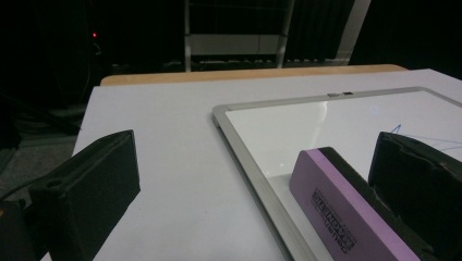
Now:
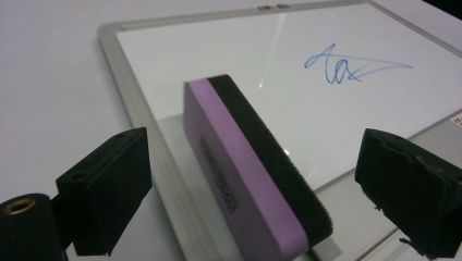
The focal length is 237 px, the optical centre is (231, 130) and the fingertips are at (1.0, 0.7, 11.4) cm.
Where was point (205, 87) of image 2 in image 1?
[318, 155]
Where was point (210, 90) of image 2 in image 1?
[323, 157]
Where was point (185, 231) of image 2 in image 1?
out of view
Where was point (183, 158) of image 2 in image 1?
[291, 208]
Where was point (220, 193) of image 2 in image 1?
[333, 235]
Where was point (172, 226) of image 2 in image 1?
out of view
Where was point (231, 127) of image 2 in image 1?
[346, 184]
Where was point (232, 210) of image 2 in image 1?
[347, 250]
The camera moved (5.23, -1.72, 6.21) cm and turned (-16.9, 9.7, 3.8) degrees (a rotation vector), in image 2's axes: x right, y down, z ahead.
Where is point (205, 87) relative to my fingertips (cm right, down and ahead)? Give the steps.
Match in image 1: (318, 155)
Lens distortion: small
With the camera's turn undone = (318, 155) rotated by (16.9, -9.7, -3.8) degrees = (275, 80)
Parallax in x = 275 - 205 = 70 px
Pixels from centre = 275 - 231 = 44 px
Depth = (focal length * move right - pixels from centre * move ahead) / parallax = (237 * 5.23 - 44 * 6.21) / 70 = (1239.51 - 273.24) / 70 = 966.27 / 70 = 13.8 cm
Right of the camera = (x - centre x) * depth / focal length = (205 - 231) * 13.8 / 237 = -1.5 cm
Down from the camera = (y - centre y) * depth / focal length = (87 - 130) * 13.8 / 237 = -2.5 cm
From the fingertips = (right, down, depth) - fingertips = (-1.5, -2.5, 13.8) - (1.0, 0.7, 11.4) = (-2.5, -3.2, 2.4) cm
Would closing now pinch that exact spot? no
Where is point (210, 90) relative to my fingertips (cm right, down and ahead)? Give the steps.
Match in image 1: (323, 157)
Lens distortion: small
With the camera's turn undone = (323, 157) rotated by (16.9, -9.7, -3.8) degrees = (279, 82)
Parallax in x = 279 - 210 = 69 px
Pixels from centre = 279 - 231 = 48 px
Depth = (focal length * move right - pixels from centre * move ahead) / parallax = (237 * 5.23 - 48 * 6.21) / 69 = (1239.51 - 298.08) / 69 = 941.43 / 69 = 13.6 cm
Right of the camera = (x - centre x) * depth / focal length = (210 - 231) * 13.6 / 237 = -1.2 cm
Down from the camera = (y - centre y) * depth / focal length = (90 - 130) * 13.6 / 237 = -2.3 cm
From the fingertips = (right, down, depth) - fingertips = (-1.2, -2.3, 13.6) - (1.0, 0.7, 11.4) = (-2.2, -3.0, 2.2) cm
Would closing now pinch that exact spot? no
